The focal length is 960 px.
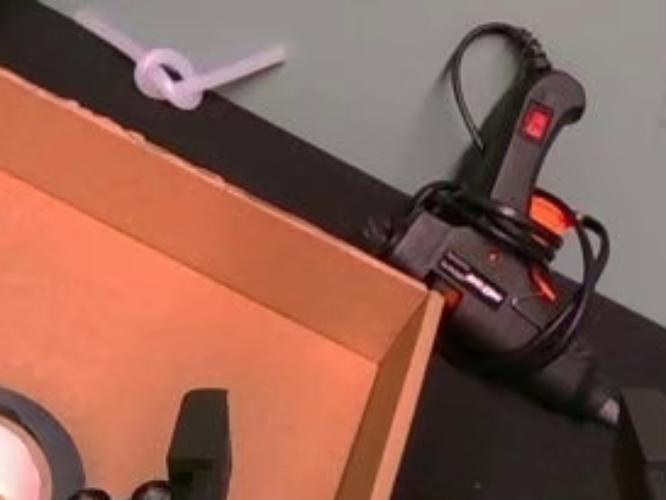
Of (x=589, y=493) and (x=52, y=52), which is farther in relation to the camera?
(x=52, y=52)

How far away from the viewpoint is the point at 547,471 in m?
0.341

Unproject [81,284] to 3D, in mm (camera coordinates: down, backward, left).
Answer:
(10, -326, 83)

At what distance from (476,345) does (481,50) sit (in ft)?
0.392

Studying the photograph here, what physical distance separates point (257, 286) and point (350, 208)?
8.0 centimetres

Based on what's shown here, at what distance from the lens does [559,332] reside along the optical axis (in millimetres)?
346

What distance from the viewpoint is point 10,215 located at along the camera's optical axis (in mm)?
336

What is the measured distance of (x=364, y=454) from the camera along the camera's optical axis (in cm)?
29.4

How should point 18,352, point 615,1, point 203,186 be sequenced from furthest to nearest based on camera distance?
point 615,1 > point 203,186 > point 18,352

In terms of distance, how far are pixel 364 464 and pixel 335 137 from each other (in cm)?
18.2

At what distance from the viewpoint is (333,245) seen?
327 mm

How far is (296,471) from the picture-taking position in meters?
0.304

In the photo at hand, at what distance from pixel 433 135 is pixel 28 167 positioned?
0.545 feet

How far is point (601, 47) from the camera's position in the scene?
0.367m

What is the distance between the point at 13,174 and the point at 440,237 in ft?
0.507

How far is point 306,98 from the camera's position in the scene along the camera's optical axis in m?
0.422

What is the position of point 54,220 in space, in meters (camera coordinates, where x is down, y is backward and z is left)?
(-0.011, -0.342, 0.097)

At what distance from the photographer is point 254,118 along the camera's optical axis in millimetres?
433

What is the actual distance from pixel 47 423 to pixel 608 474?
0.200 meters

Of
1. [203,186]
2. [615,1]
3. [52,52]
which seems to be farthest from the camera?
[52,52]

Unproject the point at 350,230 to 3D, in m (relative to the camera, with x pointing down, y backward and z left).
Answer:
(-0.009, -0.400, -0.007)

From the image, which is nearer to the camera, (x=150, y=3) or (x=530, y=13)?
(x=530, y=13)

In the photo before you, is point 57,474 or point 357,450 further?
point 357,450
